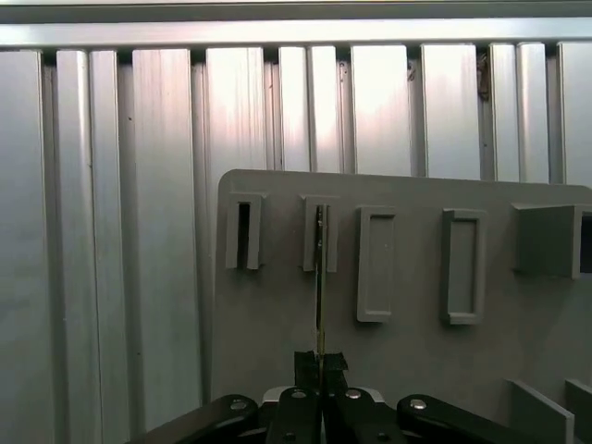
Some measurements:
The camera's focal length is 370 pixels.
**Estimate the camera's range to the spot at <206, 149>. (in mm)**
201 mm

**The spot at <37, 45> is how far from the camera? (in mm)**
194 mm

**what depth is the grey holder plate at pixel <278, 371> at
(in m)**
0.191 m

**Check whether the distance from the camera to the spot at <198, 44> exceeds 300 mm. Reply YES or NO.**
NO

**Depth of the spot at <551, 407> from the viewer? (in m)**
0.169 m

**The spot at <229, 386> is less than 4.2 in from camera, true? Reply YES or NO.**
NO

